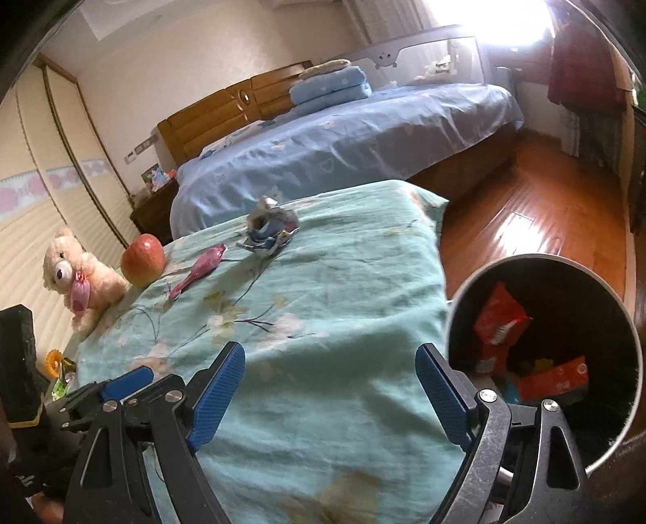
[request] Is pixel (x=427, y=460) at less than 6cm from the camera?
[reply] no
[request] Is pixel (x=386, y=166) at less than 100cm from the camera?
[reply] yes
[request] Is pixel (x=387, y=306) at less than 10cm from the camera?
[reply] no
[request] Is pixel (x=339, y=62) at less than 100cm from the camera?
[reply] no
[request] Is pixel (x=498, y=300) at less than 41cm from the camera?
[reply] yes
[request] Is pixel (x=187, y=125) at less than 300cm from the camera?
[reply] yes
